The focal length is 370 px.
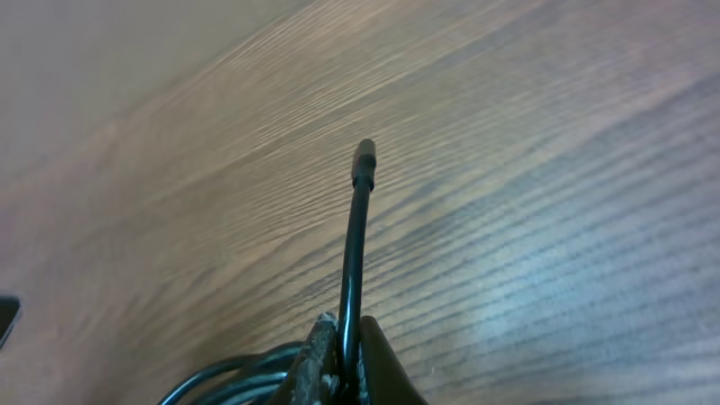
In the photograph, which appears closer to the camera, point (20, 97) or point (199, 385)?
point (199, 385)

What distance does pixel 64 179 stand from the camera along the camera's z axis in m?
0.448

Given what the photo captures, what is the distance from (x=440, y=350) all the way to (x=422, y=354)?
1.0cm

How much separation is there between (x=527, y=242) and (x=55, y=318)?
0.417m

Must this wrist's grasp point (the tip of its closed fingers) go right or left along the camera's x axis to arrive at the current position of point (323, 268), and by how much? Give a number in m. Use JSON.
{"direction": "left", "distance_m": 0.022}

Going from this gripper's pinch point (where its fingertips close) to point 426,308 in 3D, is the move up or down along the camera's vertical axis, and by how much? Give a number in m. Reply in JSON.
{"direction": "down", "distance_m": 0.025}

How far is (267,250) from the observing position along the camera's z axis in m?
0.268

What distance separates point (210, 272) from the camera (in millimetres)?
283

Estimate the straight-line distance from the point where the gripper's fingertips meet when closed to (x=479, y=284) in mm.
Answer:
122

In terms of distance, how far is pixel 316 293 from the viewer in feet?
0.775

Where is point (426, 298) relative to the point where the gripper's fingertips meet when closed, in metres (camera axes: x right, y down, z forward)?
(0.040, 0.020, 0.111)

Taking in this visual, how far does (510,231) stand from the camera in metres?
0.200

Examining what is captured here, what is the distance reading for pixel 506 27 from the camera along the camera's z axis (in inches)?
10.01

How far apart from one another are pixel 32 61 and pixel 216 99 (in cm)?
22.0

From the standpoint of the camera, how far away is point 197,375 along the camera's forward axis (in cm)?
24.6

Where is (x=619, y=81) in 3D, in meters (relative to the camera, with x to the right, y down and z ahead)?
(0.150, -0.068, 0.207)

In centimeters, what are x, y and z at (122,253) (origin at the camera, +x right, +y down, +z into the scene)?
(-22.1, 5.0, 34.0)

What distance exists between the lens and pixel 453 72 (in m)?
0.259

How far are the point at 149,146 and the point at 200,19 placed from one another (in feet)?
0.495

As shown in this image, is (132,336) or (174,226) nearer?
(132,336)

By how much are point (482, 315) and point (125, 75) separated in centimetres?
46.3

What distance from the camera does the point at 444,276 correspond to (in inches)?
8.10

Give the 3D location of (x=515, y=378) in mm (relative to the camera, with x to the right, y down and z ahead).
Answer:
(76, 85, 173)

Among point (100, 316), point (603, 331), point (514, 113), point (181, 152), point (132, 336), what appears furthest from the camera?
point (181, 152)

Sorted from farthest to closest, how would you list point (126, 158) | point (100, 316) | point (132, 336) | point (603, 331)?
point (126, 158)
point (100, 316)
point (132, 336)
point (603, 331)

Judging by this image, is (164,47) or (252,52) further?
(164,47)

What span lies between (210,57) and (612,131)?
39.2 centimetres
